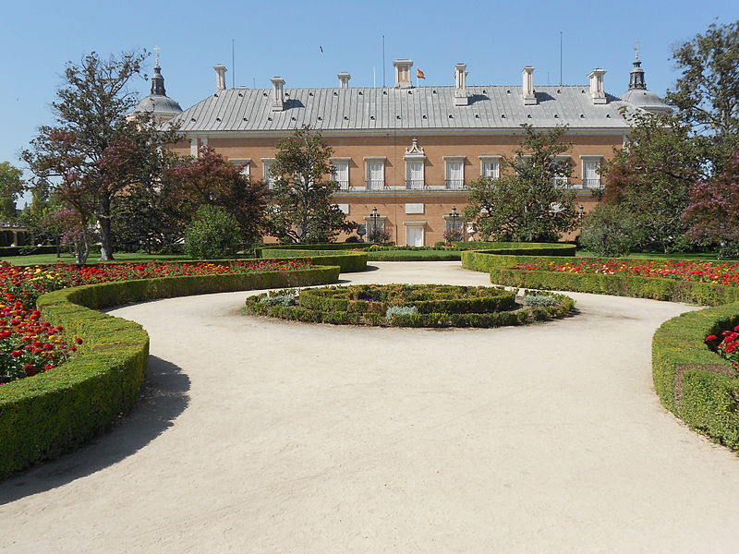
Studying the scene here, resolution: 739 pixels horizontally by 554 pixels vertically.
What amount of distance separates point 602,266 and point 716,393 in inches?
453

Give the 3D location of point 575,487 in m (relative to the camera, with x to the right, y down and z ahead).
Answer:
(1.33, 1.35, 3.67)

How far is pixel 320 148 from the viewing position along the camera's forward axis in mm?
41156

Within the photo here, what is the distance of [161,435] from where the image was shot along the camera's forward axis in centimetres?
468

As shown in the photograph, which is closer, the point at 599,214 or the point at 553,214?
the point at 599,214

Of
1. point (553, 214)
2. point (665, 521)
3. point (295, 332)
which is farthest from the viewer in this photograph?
point (553, 214)

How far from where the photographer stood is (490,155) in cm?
4259

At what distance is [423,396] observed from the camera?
5598mm

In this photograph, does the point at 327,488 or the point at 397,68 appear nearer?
the point at 327,488

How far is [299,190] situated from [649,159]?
18671mm

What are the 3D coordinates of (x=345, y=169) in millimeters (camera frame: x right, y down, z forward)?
(-1847, -8119, 43188)

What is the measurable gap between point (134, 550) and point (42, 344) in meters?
2.86

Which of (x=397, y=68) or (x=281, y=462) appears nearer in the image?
(x=281, y=462)

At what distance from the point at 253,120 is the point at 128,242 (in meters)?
16.6

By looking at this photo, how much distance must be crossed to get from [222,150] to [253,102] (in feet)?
16.4

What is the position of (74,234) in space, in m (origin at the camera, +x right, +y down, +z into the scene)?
(-11.88, -1.73, 23.05)

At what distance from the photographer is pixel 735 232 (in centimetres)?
1991

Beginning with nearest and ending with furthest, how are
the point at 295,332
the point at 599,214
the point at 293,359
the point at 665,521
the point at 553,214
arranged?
the point at 665,521
the point at 293,359
the point at 295,332
the point at 599,214
the point at 553,214

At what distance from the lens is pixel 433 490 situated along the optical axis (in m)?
3.65

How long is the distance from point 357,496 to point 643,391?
360 cm

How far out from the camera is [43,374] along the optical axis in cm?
458

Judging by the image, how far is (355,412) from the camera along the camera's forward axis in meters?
5.16

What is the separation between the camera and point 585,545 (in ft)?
9.93
